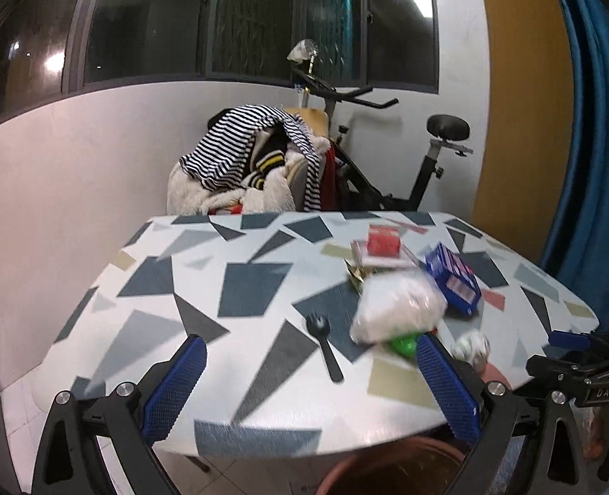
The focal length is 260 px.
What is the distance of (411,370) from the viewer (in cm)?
24.6

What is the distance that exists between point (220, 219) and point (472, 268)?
0.61m

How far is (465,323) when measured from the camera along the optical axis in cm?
30.5

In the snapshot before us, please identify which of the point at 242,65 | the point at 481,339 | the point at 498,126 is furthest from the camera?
the point at 242,65

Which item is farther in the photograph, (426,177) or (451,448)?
(426,177)

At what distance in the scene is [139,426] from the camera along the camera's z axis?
5.1 centimetres

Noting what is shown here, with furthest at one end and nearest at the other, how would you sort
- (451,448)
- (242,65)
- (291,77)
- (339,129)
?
(291,77), (242,65), (339,129), (451,448)

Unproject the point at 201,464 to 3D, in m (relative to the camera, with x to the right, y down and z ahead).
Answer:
(-0.269, 0.547, 0.446)

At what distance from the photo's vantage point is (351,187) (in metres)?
1.35

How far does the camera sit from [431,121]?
0.96 m

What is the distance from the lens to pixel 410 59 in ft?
3.70

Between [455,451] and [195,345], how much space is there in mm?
411

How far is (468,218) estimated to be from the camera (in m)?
1.20

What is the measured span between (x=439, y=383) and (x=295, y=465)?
664 mm

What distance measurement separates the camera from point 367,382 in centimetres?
23.7

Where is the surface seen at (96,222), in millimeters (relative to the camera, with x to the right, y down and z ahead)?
(-850, -116, 804)

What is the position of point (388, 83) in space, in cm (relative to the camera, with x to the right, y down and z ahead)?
(50.3, -100.6, 128.6)

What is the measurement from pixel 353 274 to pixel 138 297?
1.120 ft

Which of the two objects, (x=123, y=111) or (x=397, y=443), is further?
(x=123, y=111)

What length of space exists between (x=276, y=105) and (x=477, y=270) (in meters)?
1.45

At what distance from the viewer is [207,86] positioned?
40.28 inches

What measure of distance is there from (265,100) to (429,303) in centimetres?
147.5

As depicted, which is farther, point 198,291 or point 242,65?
point 242,65
